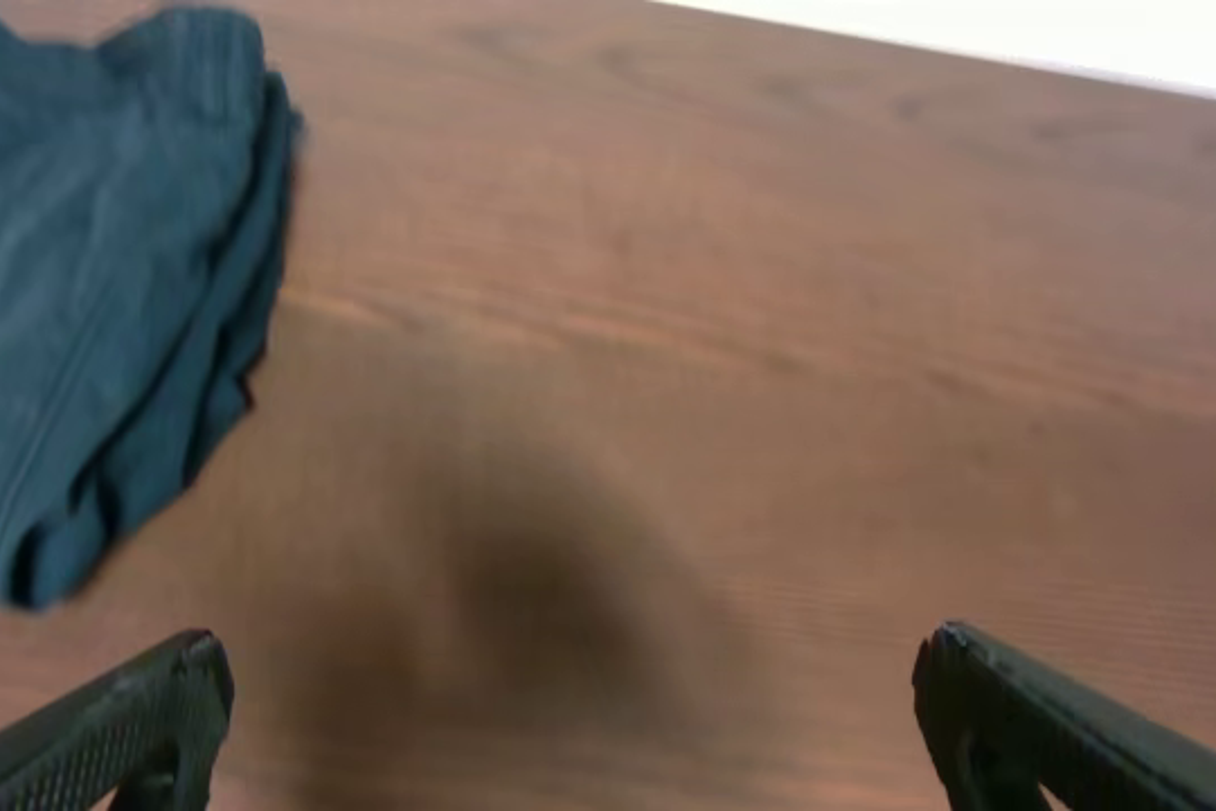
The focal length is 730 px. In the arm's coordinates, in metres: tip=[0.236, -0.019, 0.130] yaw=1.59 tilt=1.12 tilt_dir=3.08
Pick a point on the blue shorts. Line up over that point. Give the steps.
Blue shorts: at (52, 293)
Going straight down, the gripper lands: below the image
Gap right in the image: about -0.153 m
Gap up in the image: about 0.137 m
Image right, in the arm's axes = (cos(yaw), sin(yaw)) = (cos(1.59), sin(1.59)) = (-0.019, 1.000)
Image up, in the arm's axes = (-sin(yaw), cos(yaw)) = (-1.000, -0.019)
Move = gap right * image right + gap up * image up = -0.153 * (-0.019, 1.000) + 0.137 * (-1.000, -0.019) = (-0.134, -0.156) m
New position = tip + move = (0.236, -0.019) + (-0.134, -0.156) = (0.102, -0.175) m
Distance to move = sqrt((-0.134)^2 + (-0.156)^2) = 0.206 m
Lined up to begin with (within 0.02 m)? 0.206 >= 0.02, so no
